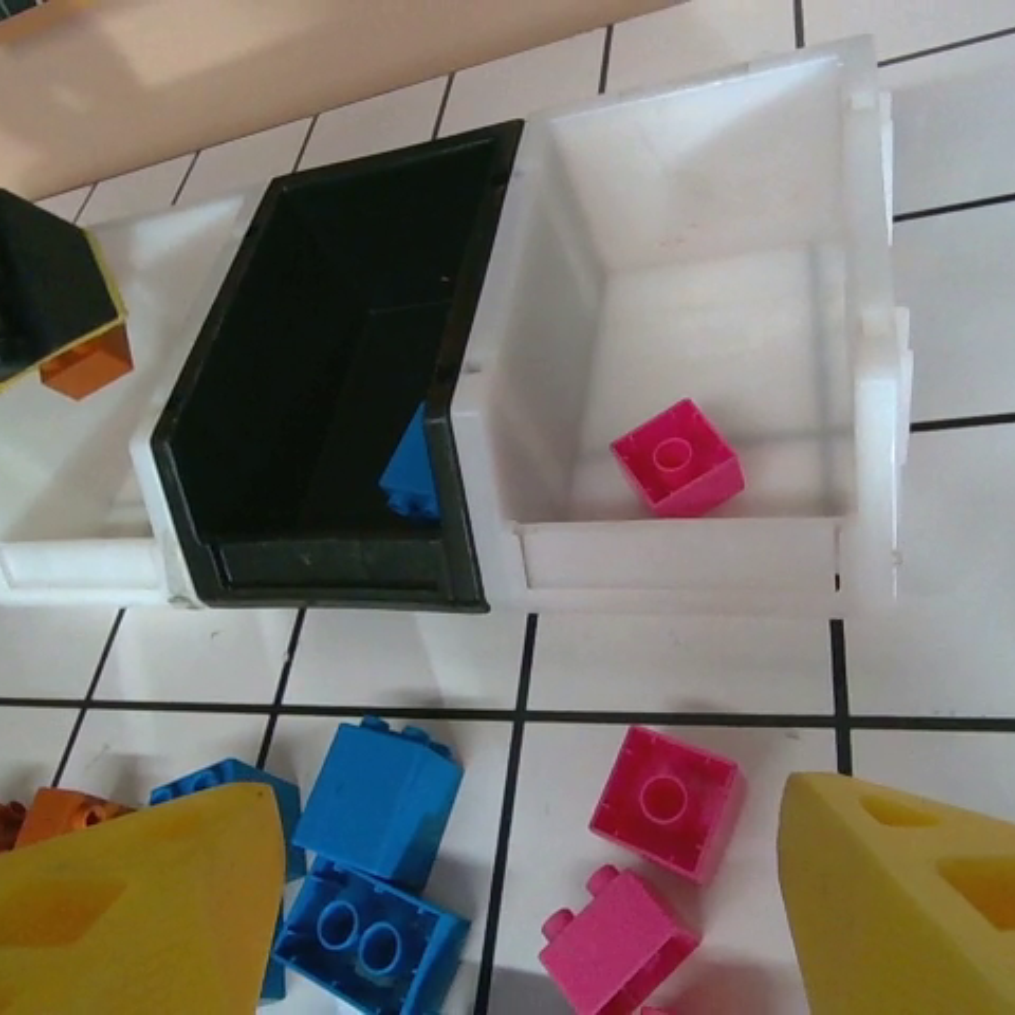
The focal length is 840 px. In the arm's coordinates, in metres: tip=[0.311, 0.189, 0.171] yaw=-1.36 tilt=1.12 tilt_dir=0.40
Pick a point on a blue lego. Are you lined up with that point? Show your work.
Blue lego: pixel (377, 946)
Going straight down, the gripper lands at: (752, 983)
Error right in the picture ~ -0.099 m
Error up in the picture ~ 0.012 m
Picture right, in the arm's axes = (cos(yaw), sin(yaw)) = (cos(-1.36), sin(-1.36)) = (0.209, -0.978)
Picture up, in the arm's axes = (-sin(yaw), cos(yaw)) = (0.978, 0.209)
Move = error right * picture right + error up * picture up = -0.099 * (0.209, -0.978) + 0.012 * (0.978, 0.209) = (-0.009, 0.099) m
Goal = tip + move = (0.311, 0.189) + (-0.009, 0.099) = (0.302, 0.288) m
Length of the move = sqrt((-0.009)**2 + 0.099**2) = 0.099 m
Lined up (within 0.02 m)? 0.099 >= 0.02, so no
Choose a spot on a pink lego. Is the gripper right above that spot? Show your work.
Pink lego: pixel (669, 804)
Going straight down, the gripper lands at: (752, 983)
Error right in the picture ~ -0.012 m
Error up in the picture ~ 0.041 m
Picture right, in the arm's axes = (cos(yaw), sin(yaw)) = (cos(-1.36), sin(-1.36)) = (0.209, -0.978)
Picture up, in the arm's axes = (-sin(yaw), cos(yaw)) = (0.978, 0.209)
Move = error right * picture right + error up * picture up = -0.012 * (0.209, -0.978) + 0.041 * (0.978, 0.209) = (0.038, 0.020) m
Goal = tip + move = (0.311, 0.189) + (0.038, 0.020) = (0.349, 0.209) m
Length of the move = sqrt(0.038**2 + 0.020**2) = 0.043 m
Lined up (within 0.02 m)? 0.043 >= 0.02, so no
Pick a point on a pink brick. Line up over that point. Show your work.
Pink brick: pixel (679, 464)
Going straight down, the gripper lands at: (752, 983)
Error right in the picture ~ 0.006 m, ignoring height (the point only appears left of the landing spot because of the viewpoint)
Error up in the picture ~ 0.149 m
Picture right, in the arm's axes = (cos(yaw), sin(yaw)) = (cos(-1.36), sin(-1.36)) = (0.209, -0.978)
Picture up, in the arm's axes = (-sin(yaw), cos(yaw)) = (0.978, 0.209)
Move = error right * picture right + error up * picture up = 0.006 * (0.209, -0.978) + 0.149 * (0.978, 0.209) = (0.147, 0.025) m
Goal = tip + move = (0.311, 0.189) + (0.147, 0.025) = (0.458, 0.214) m
Length of the move = sqrt(0.147**2 + 0.025**2) = 0.149 m
Lined up before moving (within 0.02 m)? 0.149 >= 0.02, so no
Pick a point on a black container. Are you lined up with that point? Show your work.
Black container: pixel (335, 328)
Going straight down, the gripper lands at: (752, 983)
Error right in the picture ~ -0.135 m
Error up in the picture ~ 0.267 m
Picture right, in the arm's axes = (cos(yaw), sin(yaw)) = (cos(-1.36), sin(-1.36)) = (0.209, -0.978)
Picture up, in the arm's axes = (-sin(yaw), cos(yaw)) = (0.978, 0.209)
Move = error right * picture right + error up * picture up = -0.135 * (0.209, -0.978) + 0.267 * (0.978, 0.209) = (0.233, 0.188) m
Goal = tip + move = (0.311, 0.189) + (0.233, 0.188) = (0.544, 0.377) m
Length of the move = sqrt(0.233**2 + 0.188**2) = 0.299 m
Lined up (within 0.02 m)? 0.299 >= 0.02, so no
